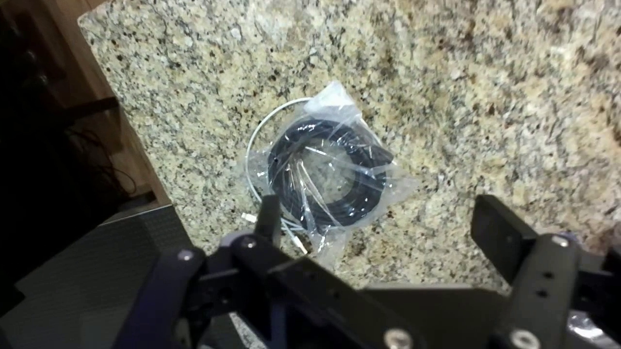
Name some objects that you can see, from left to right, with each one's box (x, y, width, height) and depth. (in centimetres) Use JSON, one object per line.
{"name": "clear plastic bag", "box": [247, 82, 170, 186], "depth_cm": 41.7}
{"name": "black coiled cable", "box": [268, 119, 125, 110], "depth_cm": 41.1}

